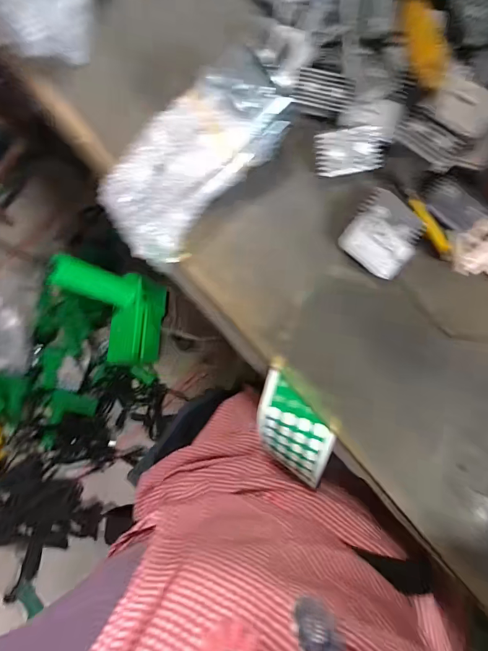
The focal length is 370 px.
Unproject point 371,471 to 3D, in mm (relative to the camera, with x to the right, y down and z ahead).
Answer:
(99, 113, 284)

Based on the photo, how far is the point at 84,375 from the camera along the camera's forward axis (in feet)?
3.334

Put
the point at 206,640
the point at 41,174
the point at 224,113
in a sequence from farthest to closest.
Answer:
the point at 41,174, the point at 224,113, the point at 206,640

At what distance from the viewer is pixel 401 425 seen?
0.288 meters

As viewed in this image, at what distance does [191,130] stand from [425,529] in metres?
0.347

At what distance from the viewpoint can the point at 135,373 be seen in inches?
41.30

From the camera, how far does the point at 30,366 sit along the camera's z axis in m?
0.967

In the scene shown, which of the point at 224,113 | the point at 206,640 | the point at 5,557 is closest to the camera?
the point at 206,640

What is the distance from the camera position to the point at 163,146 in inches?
11.13

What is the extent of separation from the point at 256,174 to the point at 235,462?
0.959ft

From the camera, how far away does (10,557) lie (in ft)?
3.155

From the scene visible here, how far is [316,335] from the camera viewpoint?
0.301 metres

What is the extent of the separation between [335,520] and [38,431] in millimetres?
941

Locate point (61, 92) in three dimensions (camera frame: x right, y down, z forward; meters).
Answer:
(-0.169, -0.216, 0.342)

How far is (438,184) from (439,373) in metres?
0.152

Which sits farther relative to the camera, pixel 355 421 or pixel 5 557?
pixel 5 557

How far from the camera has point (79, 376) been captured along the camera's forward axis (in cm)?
101.0

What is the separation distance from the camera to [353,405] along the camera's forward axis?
29.2cm

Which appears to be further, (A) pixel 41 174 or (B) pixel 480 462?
(A) pixel 41 174

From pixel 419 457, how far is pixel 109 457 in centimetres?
94.4

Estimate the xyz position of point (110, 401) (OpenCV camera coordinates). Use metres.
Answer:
(-0.375, 0.213, 1.036)

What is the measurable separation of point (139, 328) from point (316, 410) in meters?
0.268

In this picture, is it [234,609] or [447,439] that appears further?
[447,439]
